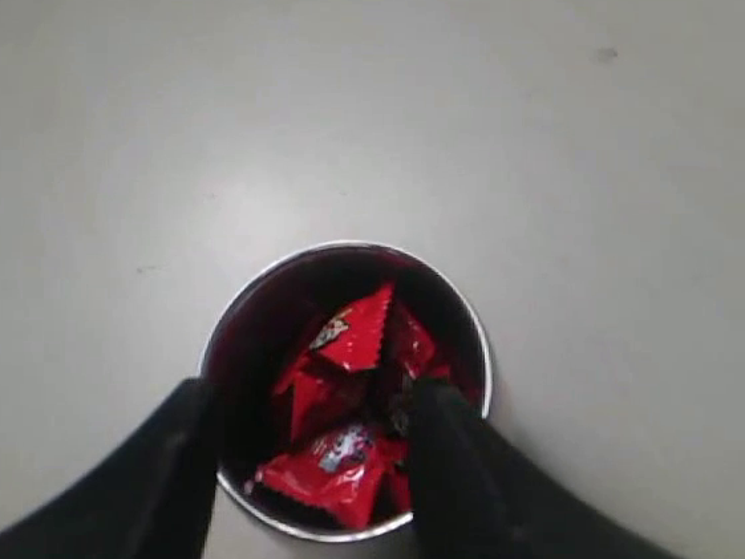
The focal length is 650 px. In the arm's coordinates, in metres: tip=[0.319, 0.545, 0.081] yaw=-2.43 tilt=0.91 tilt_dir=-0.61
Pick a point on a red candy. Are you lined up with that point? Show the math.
Red candy: at (336, 476)
Where the gripper would land if lowered straight down: (351, 458)
Error right in the image: about -0.004 m
Error up in the image: about -0.003 m
Image right, in the arm's axes = (cos(yaw), sin(yaw)) = (cos(-2.43), sin(-2.43)) = (-0.757, -0.653)
Image up, in the arm's axes = (-sin(yaw), cos(yaw)) = (0.653, -0.757)
Move = error right * image right + error up * image up = -0.004 * (-0.757, -0.653) + (-0.003) * (0.653, -0.757) = (0.001, 0.005) m
Goal = tip + move = (0.319, 0.545) + (0.001, 0.005) = (0.320, 0.550) m
Length of the move = sqrt(0.001^2 + 0.005^2) = 0.005 m
Lined up (within 0.02 m)? 0.005 < 0.02, so yes
